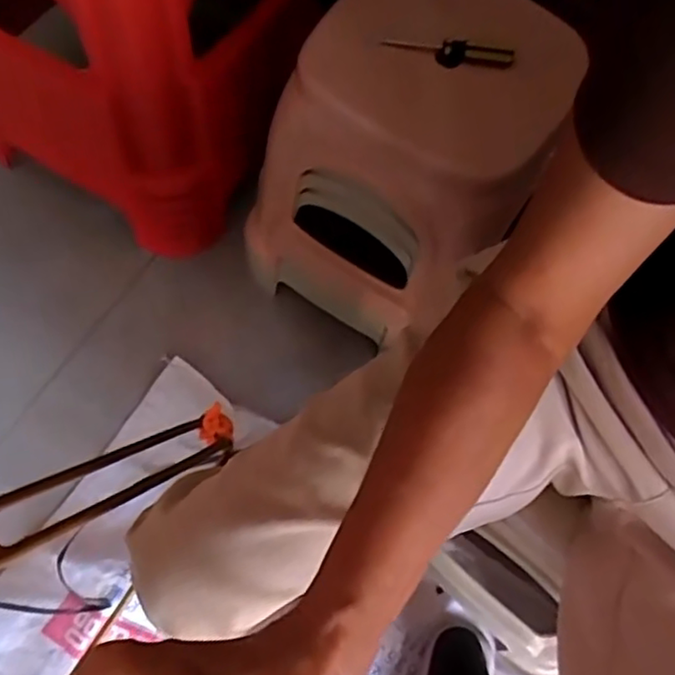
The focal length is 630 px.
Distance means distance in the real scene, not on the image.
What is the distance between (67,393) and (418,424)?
70.9cm

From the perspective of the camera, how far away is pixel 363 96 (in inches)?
24.28

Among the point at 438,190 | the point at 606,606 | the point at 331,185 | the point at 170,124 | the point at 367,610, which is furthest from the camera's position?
the point at 170,124

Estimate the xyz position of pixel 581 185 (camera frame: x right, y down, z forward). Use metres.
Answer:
(0.107, -0.067, 0.277)

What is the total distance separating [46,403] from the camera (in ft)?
2.841

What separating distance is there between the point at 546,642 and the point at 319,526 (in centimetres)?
46.2

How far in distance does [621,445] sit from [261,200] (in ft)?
1.729

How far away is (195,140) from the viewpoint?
78.0cm

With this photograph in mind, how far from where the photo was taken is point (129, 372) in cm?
90.8

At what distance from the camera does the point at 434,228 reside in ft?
2.090

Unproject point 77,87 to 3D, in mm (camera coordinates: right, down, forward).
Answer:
(-291, -280, 707)

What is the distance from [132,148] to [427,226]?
371 millimetres

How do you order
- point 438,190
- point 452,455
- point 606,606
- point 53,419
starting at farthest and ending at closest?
point 53,419, point 438,190, point 606,606, point 452,455

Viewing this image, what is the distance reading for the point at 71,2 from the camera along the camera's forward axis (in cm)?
70.9

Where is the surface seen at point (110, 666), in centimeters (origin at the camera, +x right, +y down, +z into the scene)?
(-7.5, 10.9, 21.0)

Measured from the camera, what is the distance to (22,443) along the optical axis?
84.9cm

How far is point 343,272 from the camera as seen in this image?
780 millimetres

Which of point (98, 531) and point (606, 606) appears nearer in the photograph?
point (606, 606)

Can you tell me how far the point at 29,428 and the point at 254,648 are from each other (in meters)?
0.736

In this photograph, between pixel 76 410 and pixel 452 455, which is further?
pixel 76 410

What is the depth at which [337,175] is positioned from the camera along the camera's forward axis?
0.671 m

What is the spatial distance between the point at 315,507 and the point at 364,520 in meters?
0.099
